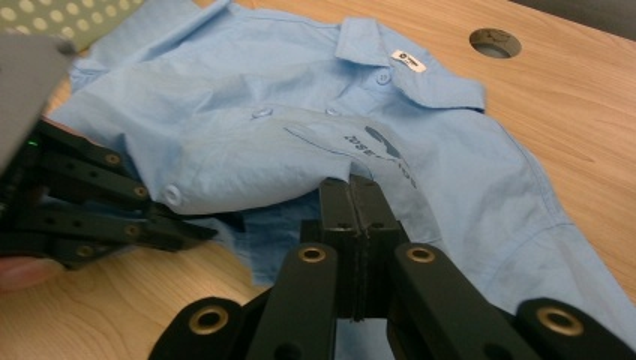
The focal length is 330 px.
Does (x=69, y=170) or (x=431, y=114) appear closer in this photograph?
(x=69, y=170)

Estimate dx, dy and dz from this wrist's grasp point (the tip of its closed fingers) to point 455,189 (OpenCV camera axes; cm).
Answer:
(8.2, -0.2, 10.1)

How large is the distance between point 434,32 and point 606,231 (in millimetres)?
232

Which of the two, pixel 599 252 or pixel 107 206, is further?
pixel 599 252

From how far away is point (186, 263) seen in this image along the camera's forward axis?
7.99 inches

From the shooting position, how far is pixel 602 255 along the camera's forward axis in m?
0.203

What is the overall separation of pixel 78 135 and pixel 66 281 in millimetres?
95

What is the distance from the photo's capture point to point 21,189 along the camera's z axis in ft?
0.469

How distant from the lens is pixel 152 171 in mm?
186

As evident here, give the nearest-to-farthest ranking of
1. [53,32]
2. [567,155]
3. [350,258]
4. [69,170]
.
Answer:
[350,258] < [69,170] < [567,155] < [53,32]

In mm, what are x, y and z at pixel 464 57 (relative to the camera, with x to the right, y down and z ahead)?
(142, -118, 310)

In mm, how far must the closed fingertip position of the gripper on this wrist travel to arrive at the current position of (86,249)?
130

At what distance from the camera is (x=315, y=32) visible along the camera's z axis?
0.999ft

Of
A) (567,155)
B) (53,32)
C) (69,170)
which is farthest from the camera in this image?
(53,32)

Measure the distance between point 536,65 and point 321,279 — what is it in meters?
0.340

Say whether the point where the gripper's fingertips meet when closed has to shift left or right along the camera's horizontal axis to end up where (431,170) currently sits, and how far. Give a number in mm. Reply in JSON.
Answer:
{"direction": "right", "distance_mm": 70}

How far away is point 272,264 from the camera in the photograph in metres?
0.189

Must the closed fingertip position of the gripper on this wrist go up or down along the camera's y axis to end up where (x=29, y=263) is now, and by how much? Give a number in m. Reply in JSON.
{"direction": "down", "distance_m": 0.027}

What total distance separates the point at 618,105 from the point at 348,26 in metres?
0.240

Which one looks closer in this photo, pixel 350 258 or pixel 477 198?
pixel 350 258

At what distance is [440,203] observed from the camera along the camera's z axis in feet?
0.685

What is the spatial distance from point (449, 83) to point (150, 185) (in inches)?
9.20

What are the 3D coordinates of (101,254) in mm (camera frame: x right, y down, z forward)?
(-109, 37, 163)

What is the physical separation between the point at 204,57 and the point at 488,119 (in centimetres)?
24.0

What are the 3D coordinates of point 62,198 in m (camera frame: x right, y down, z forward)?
(-0.131, 0.009, 0.166)

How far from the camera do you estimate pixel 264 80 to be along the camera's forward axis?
262mm

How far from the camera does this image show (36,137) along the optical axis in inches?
5.96
